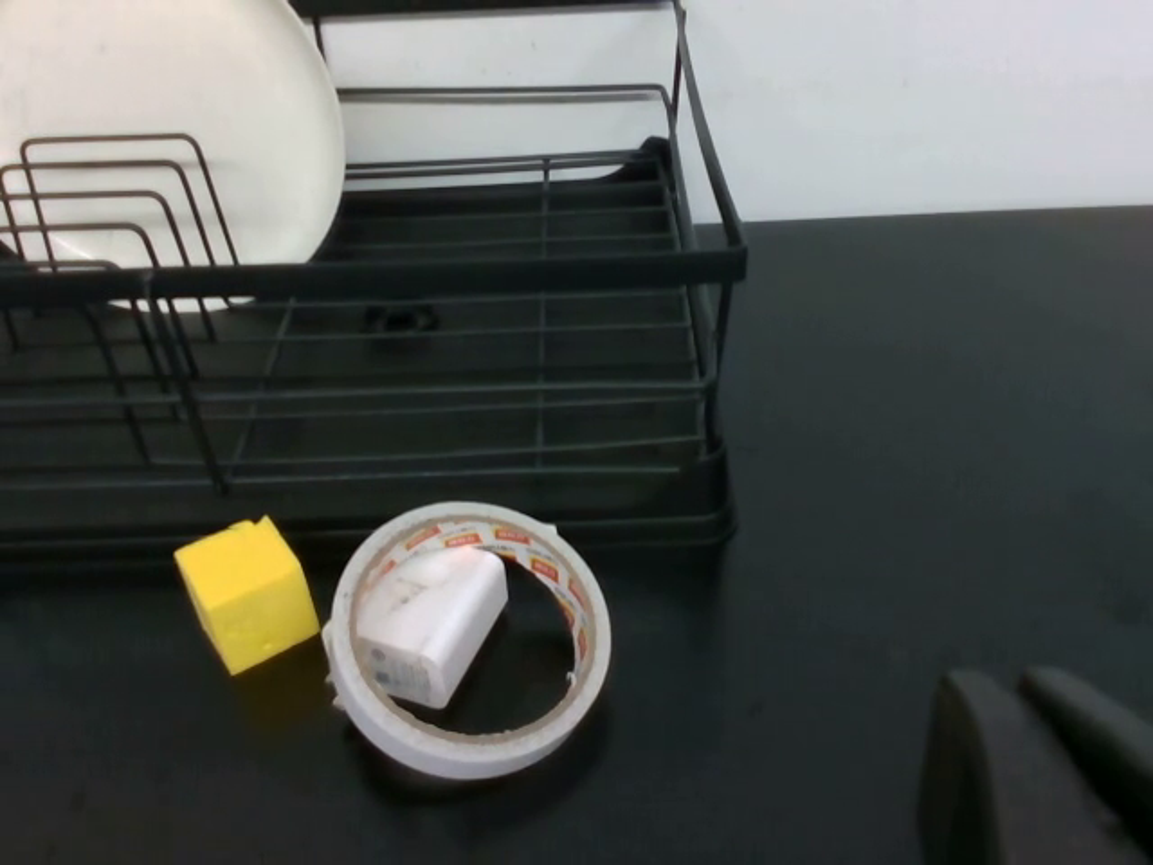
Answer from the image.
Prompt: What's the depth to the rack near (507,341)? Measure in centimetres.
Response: Somewhere near 54.1 cm.

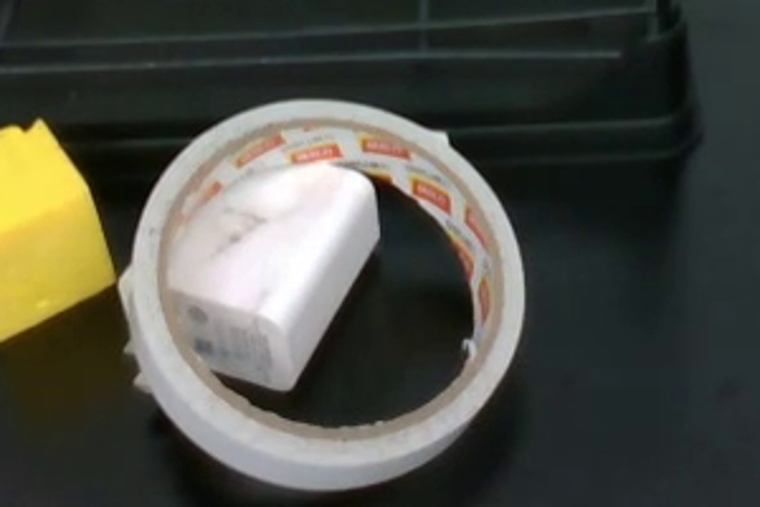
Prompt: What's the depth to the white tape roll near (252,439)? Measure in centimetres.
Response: Somewhere near 33.6 cm.

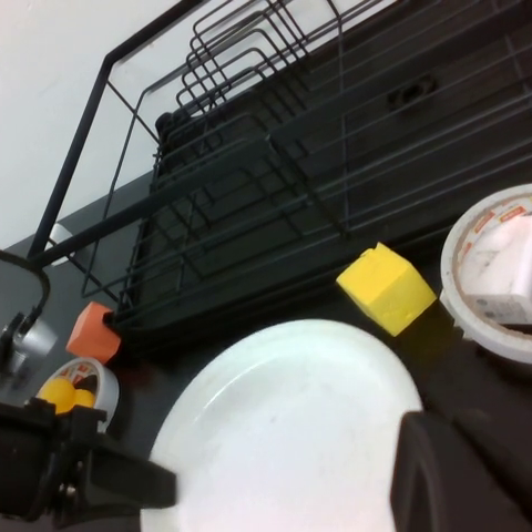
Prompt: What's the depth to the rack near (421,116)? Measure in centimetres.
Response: Somewhere near 50.2 cm.

